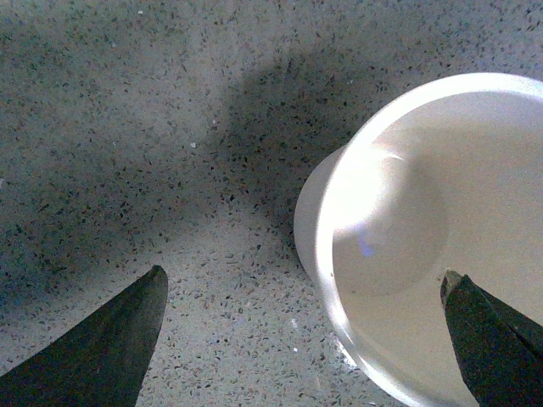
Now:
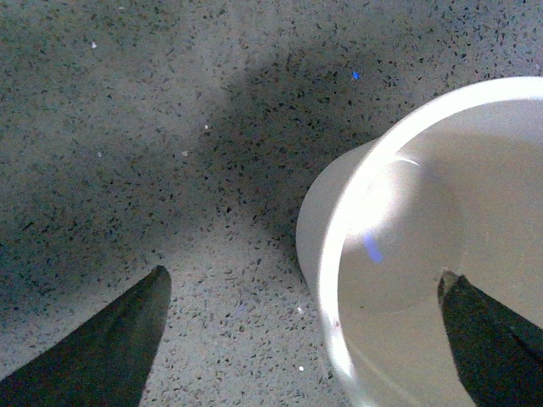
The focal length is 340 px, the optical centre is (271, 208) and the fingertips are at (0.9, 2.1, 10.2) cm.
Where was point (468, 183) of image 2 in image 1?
[452, 179]
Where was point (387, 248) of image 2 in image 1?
[377, 238]
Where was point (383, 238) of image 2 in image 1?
[374, 229]
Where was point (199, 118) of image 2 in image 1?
[208, 113]
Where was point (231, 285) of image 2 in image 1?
[232, 268]
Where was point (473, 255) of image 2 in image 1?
[456, 247]
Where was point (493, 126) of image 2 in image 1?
[465, 121]
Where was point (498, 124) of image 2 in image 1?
[465, 117]
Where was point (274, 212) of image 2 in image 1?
[274, 201]
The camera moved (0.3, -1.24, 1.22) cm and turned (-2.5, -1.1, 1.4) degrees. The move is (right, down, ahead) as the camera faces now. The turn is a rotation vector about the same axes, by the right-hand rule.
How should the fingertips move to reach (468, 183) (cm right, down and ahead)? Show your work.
In image 1: (452, 179)
Lens distortion: small
With the camera's turn undone = (452, 179) rotated by (2.5, 1.1, -1.4) degrees = (460, 159)
Shift in y = 159 - 183 = -24 px
Pixels from centre = 159 - 208 = -49 px
Depth = (focal length · move down - pixels from centre · move ahead) / shift = (340 · (-1.24) - (-49) · 1.22) / (-24) = (-421.6 - (-59.78)) / (-24) = -361.82 / (-24) = 15.1 cm
Right of the camera ≈ 8.9 cm
Down from the camera ≈ -1.1 cm
From the fingertips = (right, down, depth) - fingertips = (8.9, -1.1, 15.1) - (0.9, 2.1, 10.2) = (8.0, -3.2, 4.9) cm
Would the fingertips close on that exact spot? no
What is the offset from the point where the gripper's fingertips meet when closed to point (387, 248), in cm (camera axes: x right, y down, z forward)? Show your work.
In image 1: (377, 238)
Lens distortion: small
With the camera's turn undone = (377, 238) rotated by (2.5, 1.1, -1.4) degrees = (384, 221)
Shift in y = 221 - 248 = -27 px
Pixels from centre = 221 - 208 = 13 px
Depth = (focal length · move down - pixels from centre · move ahead) / shift = (340 · (-1.24) - 13 · 1.22) / (-27) = (-421.6 - 15.86) / (-27) = -437.46 / (-27) = 16.2 cm
Right of the camera = (x - centre x) · depth / focal length = (387 - 271) · 16.2 / 340 = 5.5 cm
Down from the camera = (y - centre y) · depth / focal length = (248 - 208) · 16.2 / 340 = 1.9 cm
From the fingertips = (right, down, depth) - fingertips = (5.5, 1.9, 16.2) - (0.9, 2.1, 10.2) = (4.6, -0.2, 6.0) cm
Would the fingertips close on that exact spot? no
